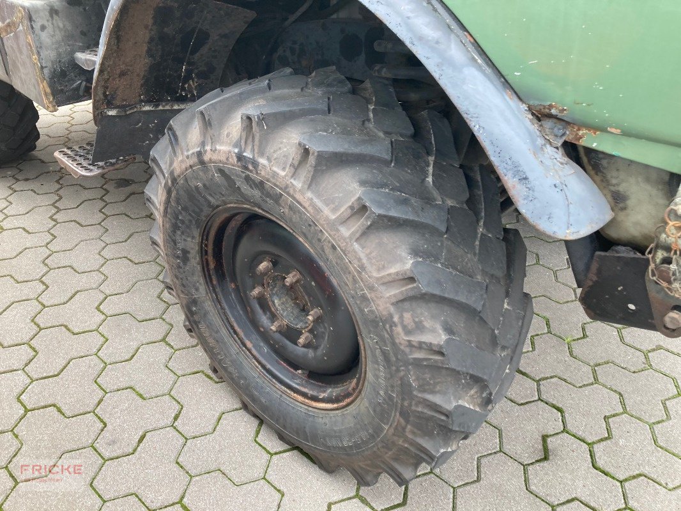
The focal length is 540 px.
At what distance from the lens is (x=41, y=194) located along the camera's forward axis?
3639 millimetres

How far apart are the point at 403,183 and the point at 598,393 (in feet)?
5.10

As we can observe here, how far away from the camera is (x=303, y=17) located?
2107mm

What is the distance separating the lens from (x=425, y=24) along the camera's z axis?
1104mm

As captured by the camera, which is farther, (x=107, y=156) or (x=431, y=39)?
(x=107, y=156)

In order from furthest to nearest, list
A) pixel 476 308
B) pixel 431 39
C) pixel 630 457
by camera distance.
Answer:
pixel 630 457, pixel 476 308, pixel 431 39

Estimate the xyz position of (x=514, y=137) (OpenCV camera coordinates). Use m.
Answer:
(0.36, -0.24, 1.10)

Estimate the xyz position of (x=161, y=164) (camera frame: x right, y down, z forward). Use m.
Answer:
(-0.58, -0.30, 1.74)

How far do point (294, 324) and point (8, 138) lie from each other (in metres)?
3.00

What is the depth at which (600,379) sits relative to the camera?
7.68ft

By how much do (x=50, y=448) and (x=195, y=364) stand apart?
0.63 metres

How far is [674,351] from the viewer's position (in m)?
2.47

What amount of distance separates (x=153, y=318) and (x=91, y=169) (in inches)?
30.1

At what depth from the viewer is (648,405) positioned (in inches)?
87.6

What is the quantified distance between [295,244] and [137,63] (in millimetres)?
914

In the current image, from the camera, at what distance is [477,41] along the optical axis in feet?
3.70

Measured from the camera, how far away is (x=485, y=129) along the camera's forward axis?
110 centimetres

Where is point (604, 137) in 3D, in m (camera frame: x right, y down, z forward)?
(0.56, -0.25, 1.13)

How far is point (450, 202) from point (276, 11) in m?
1.18

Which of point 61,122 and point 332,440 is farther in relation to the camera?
point 61,122

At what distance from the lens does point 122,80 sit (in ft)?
6.46

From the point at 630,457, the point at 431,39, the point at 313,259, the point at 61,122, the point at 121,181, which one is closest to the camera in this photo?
the point at 431,39

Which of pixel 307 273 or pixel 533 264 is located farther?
pixel 533 264
